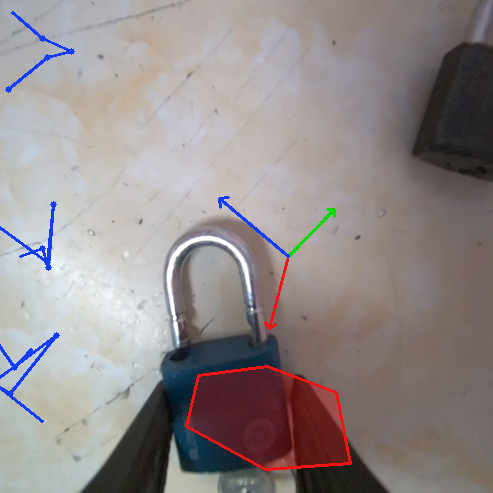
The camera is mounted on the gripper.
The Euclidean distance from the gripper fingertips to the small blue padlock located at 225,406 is 12 mm.
